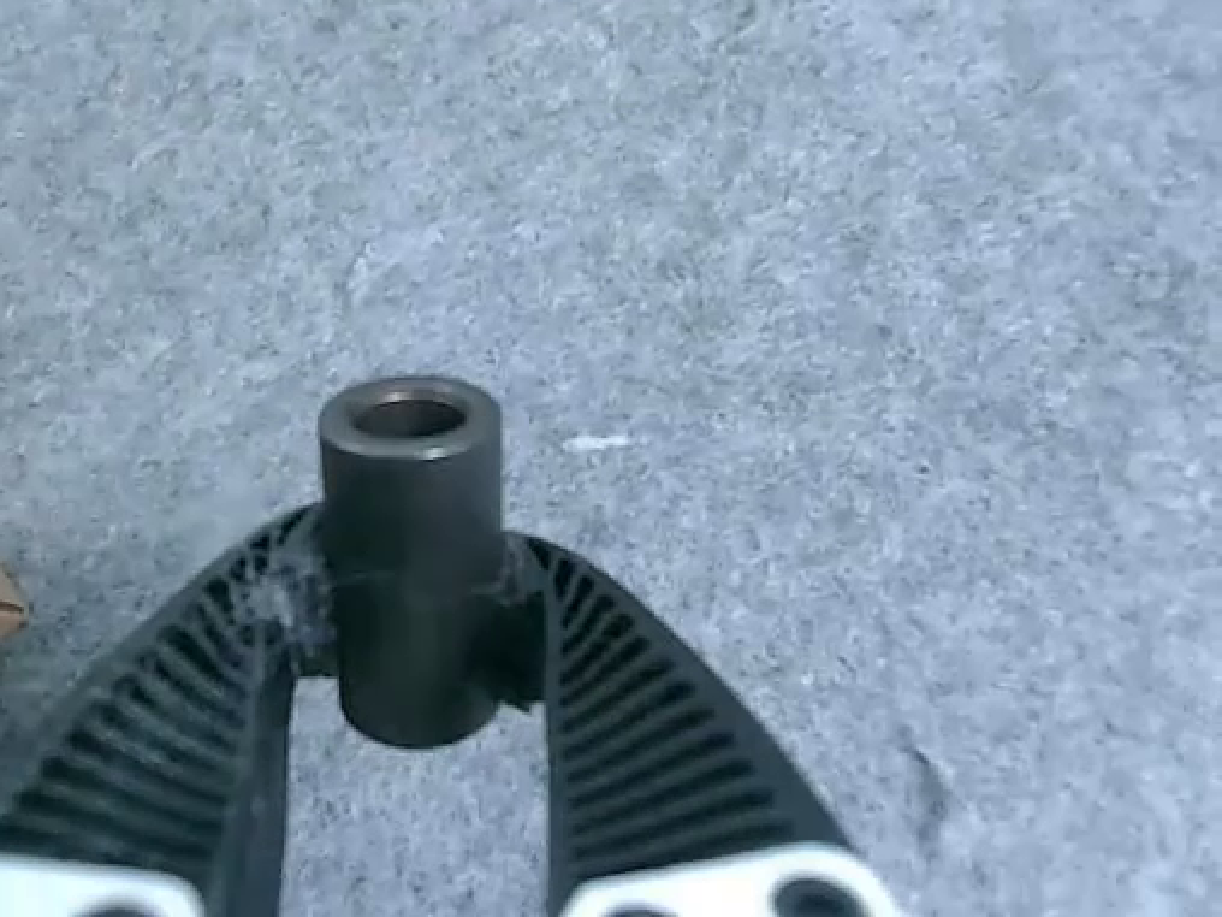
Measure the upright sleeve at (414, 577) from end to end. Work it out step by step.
Real size ≈ 4.0 cm
Edges: (406, 379), (421, 747)
Apparent size = sqrt((421 - 406)^2 + (747 - 379)^2) = 368 px
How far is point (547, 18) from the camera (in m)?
0.262
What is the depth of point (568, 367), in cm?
23.1
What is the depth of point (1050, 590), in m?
0.203
